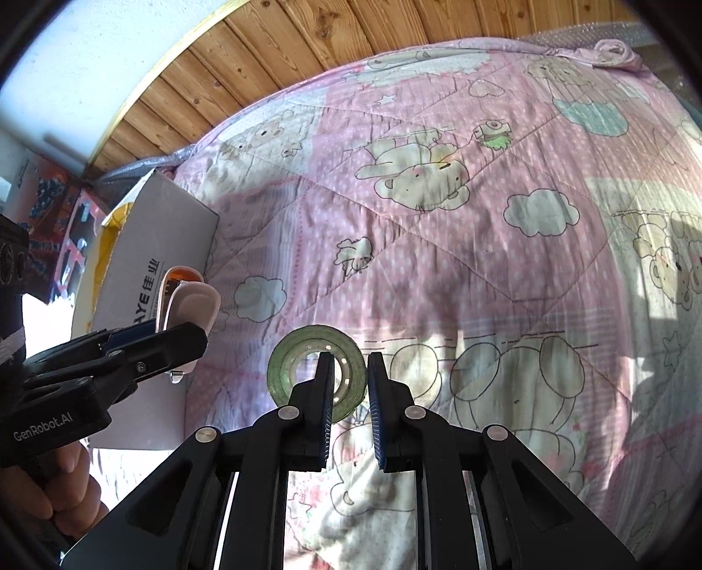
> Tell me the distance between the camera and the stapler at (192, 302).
4.6 in
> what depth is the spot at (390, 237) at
8.3 in
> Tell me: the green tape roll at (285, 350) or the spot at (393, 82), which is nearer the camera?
the green tape roll at (285, 350)
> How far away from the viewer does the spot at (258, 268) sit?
10.4 in
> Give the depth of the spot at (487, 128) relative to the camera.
8.2 in
